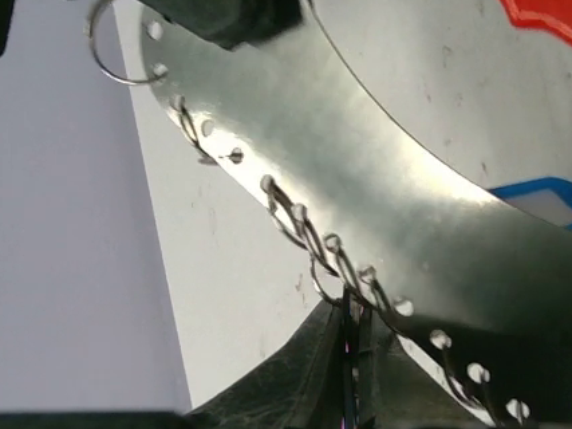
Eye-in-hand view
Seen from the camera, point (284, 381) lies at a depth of 9.1 cm.
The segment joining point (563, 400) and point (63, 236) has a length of 63.8 cm.
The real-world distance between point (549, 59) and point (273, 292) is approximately 26.2 cm.
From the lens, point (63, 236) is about 67.1 cm away.
